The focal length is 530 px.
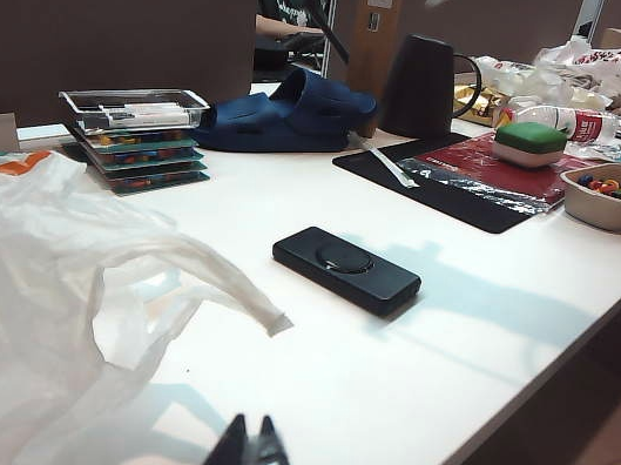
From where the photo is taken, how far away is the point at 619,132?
4.011 feet

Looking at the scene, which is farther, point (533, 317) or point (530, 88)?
point (530, 88)

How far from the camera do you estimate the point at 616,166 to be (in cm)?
83.6

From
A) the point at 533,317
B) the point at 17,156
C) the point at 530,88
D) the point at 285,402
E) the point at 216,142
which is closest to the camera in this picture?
the point at 17,156

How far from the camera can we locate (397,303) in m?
0.49

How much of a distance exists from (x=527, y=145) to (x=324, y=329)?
0.57 m

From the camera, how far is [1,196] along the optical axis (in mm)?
282

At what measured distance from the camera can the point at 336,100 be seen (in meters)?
0.84

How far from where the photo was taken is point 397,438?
35.7cm

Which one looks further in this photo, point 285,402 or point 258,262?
point 258,262

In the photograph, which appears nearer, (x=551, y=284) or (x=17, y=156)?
(x=17, y=156)

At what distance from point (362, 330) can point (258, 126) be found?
1.483 feet

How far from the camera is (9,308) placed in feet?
0.85

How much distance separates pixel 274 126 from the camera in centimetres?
82.0

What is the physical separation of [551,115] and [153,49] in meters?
0.77

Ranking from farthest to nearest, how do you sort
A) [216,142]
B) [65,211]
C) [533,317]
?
[216,142], [533,317], [65,211]

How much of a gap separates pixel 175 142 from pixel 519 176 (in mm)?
531

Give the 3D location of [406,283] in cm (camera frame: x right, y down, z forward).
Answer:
(9.0, 4.8, 49.9)

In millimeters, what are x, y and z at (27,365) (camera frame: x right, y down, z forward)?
(-137, 64, 259)

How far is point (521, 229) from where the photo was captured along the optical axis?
0.68 meters

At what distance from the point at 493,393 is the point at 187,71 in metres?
0.70

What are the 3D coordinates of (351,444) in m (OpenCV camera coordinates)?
(0.026, 0.137, 0.349)

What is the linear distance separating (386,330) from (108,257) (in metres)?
0.28
